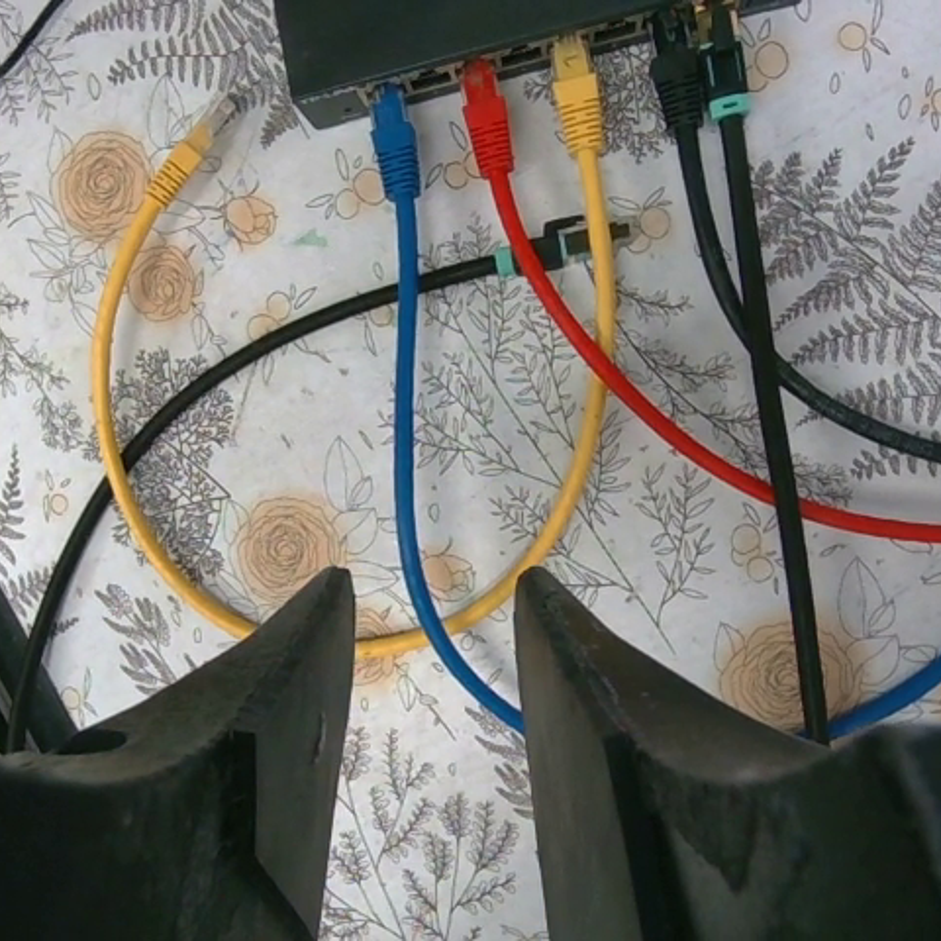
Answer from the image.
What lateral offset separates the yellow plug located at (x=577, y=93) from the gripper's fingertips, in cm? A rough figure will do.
right 4 cm
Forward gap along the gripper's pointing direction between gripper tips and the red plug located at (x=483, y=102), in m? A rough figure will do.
0.17 m
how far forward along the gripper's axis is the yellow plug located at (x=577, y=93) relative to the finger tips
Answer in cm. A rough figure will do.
17 cm
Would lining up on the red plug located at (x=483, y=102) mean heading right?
yes
